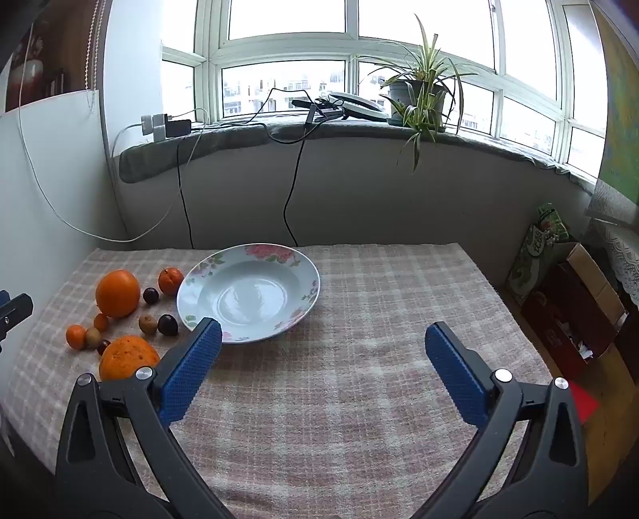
1. Which one is more in the foreground, point (493,125) or point (264,193)?
(A) point (493,125) (B) point (264,193)
(B)
2. Seen from the camera, which is farther off, point (282,103) or point (297,313)?
(A) point (282,103) (B) point (297,313)
(A)
3. Which lies at the greater depth: point (494,219) or point (264,164)?
(A) point (494,219) (B) point (264,164)
(A)
4. What depth would a depth sensor at the camera report for point (371,90)?
(A) 3.338 meters (B) 1.529 meters (C) 2.259 meters (D) 1.034 meters
(D)
